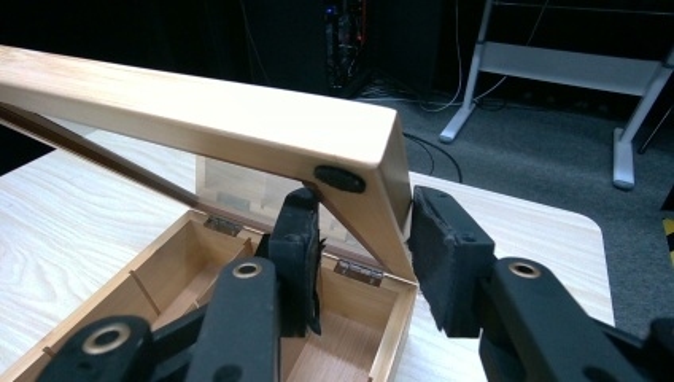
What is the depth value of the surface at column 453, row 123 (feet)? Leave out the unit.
6.2
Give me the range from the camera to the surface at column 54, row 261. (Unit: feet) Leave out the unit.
1.3
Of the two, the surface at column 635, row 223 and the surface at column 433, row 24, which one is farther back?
surface at column 433, row 24
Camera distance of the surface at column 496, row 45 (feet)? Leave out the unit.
5.9
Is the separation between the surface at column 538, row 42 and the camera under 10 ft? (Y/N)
Y
